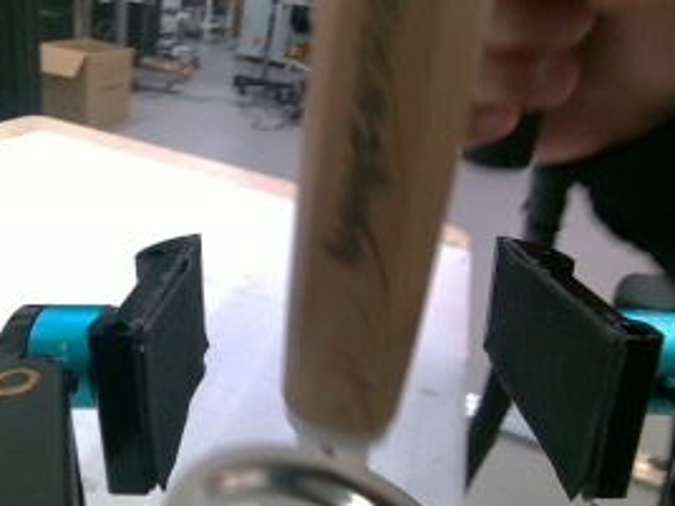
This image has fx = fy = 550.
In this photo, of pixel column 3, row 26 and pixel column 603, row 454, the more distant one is pixel column 3, row 26.
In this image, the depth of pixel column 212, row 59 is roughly 4376mm.
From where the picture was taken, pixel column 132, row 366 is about 71mm away.
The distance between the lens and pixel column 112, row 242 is 414mm.
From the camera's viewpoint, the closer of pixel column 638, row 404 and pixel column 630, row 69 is pixel column 638, row 404.
